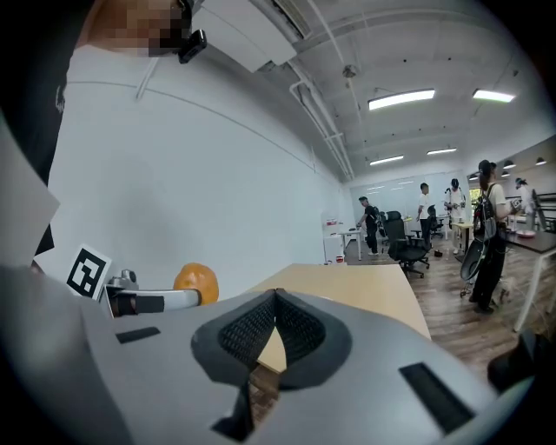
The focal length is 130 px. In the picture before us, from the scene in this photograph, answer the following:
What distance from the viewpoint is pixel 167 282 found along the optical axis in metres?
0.473

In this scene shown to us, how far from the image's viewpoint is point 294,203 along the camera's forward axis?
1522 mm

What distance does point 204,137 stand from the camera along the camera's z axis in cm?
69.2

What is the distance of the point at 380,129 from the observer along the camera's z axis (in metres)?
2.708

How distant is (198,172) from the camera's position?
2.175ft

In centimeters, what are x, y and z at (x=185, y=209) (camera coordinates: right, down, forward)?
(-48.1, -6.9, 59.4)

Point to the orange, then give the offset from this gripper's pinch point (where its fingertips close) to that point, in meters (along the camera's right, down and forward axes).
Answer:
(196, 282), offset (-0.103, 0.028, 0.044)

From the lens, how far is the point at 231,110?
0.872 meters

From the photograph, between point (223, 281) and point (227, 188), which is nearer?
point (223, 281)

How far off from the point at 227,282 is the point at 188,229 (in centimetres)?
39.4

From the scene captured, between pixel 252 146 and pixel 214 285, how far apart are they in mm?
1166

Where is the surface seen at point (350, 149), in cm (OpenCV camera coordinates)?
(247.9, -249.9, 385.3)

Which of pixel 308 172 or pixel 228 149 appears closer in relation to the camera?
pixel 228 149

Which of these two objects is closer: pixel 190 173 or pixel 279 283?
pixel 190 173

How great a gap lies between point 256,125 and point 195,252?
49.02 inches

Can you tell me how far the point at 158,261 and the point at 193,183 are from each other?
0.434 meters

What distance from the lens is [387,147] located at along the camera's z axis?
11.111ft

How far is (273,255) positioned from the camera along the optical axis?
44.29 inches
